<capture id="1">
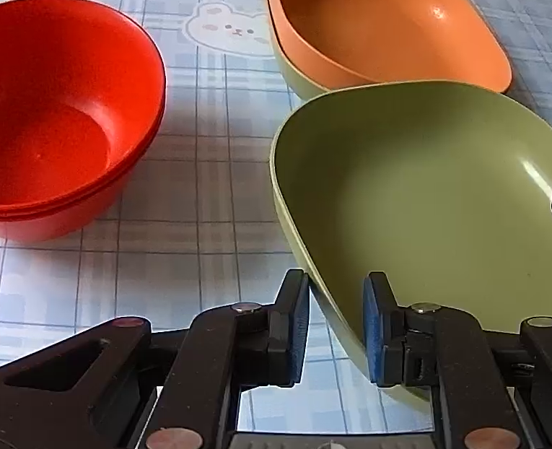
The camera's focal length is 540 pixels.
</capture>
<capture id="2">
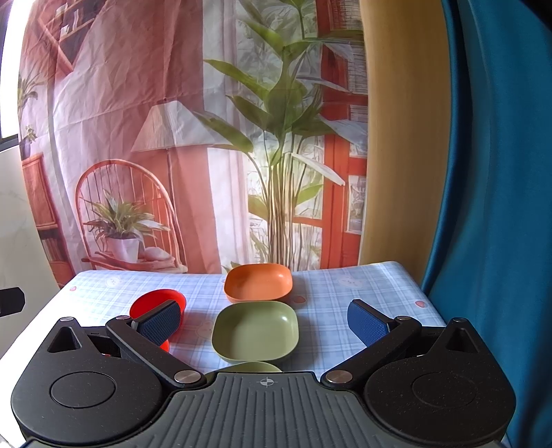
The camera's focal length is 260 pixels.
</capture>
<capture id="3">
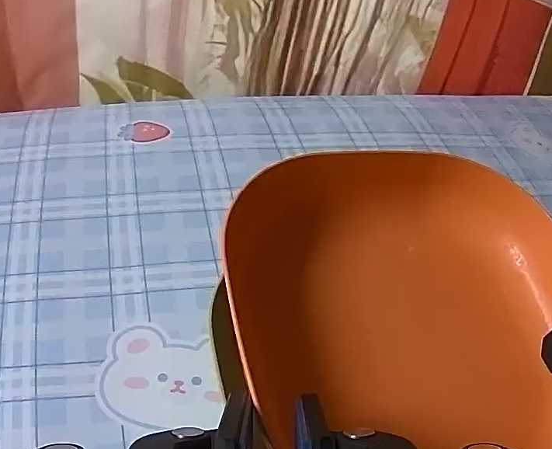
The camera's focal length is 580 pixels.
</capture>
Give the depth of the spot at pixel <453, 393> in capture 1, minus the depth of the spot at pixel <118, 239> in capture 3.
-21.3 cm
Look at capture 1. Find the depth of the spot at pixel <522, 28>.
38.8 cm
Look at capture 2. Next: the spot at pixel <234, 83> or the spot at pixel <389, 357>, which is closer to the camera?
the spot at pixel <389, 357>
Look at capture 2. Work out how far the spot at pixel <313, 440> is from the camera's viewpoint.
3.7 cm
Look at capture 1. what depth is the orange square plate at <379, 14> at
34.7 cm
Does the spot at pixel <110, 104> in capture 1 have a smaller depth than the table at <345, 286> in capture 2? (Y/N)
Y
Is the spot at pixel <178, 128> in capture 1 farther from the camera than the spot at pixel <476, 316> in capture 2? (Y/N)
N
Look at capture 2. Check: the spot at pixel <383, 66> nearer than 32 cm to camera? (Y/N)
N
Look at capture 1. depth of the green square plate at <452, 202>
21.3 cm
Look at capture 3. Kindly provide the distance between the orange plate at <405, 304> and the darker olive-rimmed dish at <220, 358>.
7.3 cm
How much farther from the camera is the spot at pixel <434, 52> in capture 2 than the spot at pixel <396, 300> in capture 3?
21.7 cm
